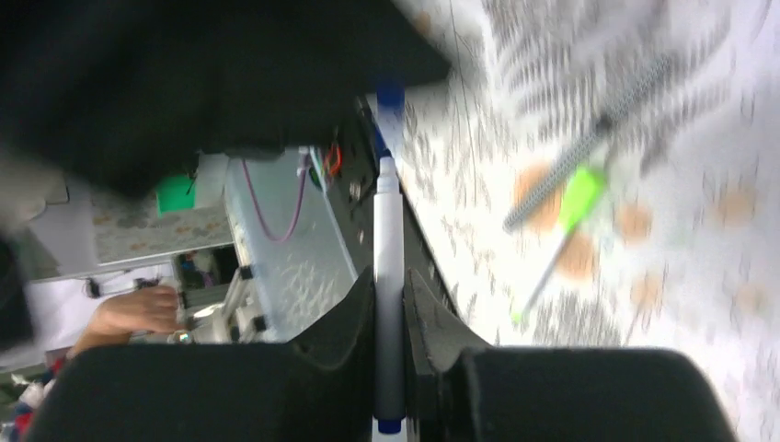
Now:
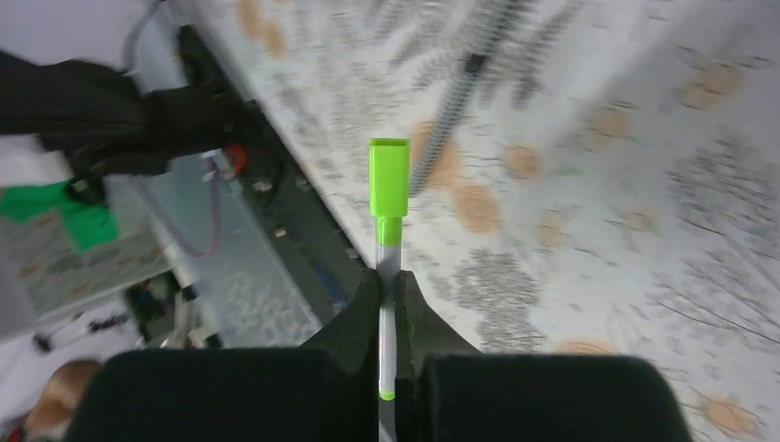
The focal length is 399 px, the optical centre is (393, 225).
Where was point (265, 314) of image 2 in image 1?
[321, 308]
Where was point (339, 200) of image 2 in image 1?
[433, 219]
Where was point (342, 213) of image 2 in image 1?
[432, 231]
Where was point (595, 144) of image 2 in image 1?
[715, 222]
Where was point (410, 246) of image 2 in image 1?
[494, 278]
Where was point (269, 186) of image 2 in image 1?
[361, 192]
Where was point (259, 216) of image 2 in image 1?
[342, 217]
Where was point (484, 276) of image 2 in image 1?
[565, 321]
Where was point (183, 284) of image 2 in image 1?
[242, 263]
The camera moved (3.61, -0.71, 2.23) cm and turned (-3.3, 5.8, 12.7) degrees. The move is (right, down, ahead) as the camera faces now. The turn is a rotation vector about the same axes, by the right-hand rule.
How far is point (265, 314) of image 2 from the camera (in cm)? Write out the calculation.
Match in image 1: (321, 308)
Lens distortion: small
Corrected for the turn = (321, 308) rotated by (3.3, -5.8, -12.7) degrees = (298, 304)
Disparity in x = 298 - 265 = 33 px
Pixels from centre = 298 - 393 = -95 px
Depth = (focal length × move right - pixels from centre × move ahead) / disparity = (399 × 3.61 - (-95) × 2.23) / 33 = (1440.39 - (-211.85)) / 33 = 1652.24 / 33 = 50.1 cm
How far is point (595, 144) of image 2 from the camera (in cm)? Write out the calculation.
Match in image 1: (715, 222)
Lens distortion: small
Corrected for the turn = (715, 222) rotated by (3.3, -5.8, -12.7) degrees = (645, 138)
Disparity in x = 645 - 595 = 50 px
Pixels from centre = 645 - 393 = 252 px
Depth = (focal length × move right - pixels from centre × move ahead) / disparity = (399 × 3.61 - 252 × 2.23) / 50 = (1440.39 - 561.96) / 50 = 878.43 / 50 = 17.6 cm
